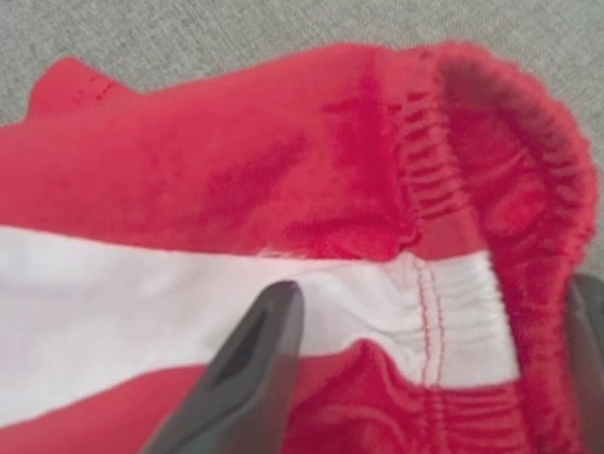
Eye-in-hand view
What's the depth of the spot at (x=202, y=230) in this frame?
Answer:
approx. 12.0 cm
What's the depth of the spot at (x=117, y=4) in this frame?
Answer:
approx. 16.3 cm
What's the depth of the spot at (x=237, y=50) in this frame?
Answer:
approx. 15.3 cm
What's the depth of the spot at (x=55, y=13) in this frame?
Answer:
approx. 16.5 cm
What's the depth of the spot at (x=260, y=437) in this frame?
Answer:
approx. 8.4 cm
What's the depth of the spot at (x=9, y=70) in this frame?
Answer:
approx. 16.1 cm
